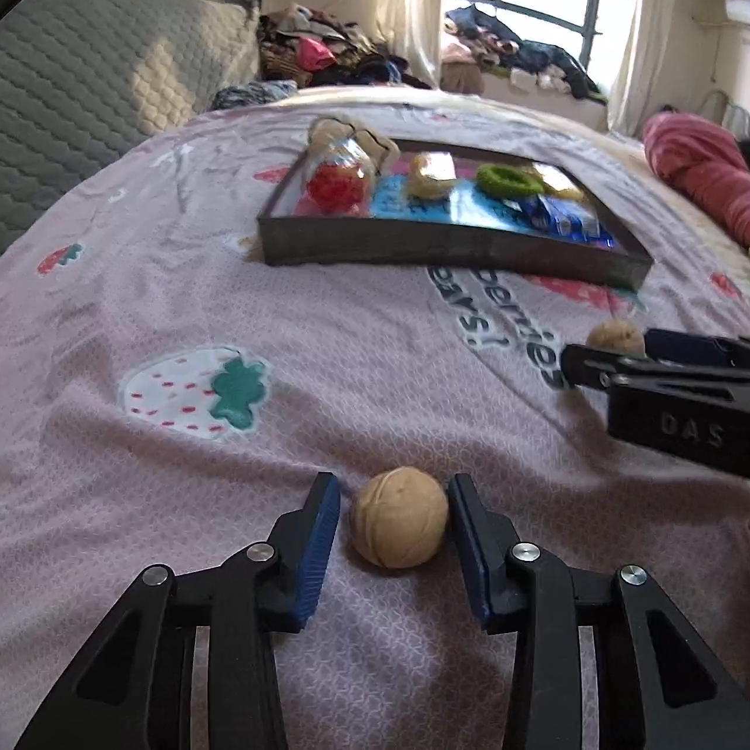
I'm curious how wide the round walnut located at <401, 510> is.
0.030m
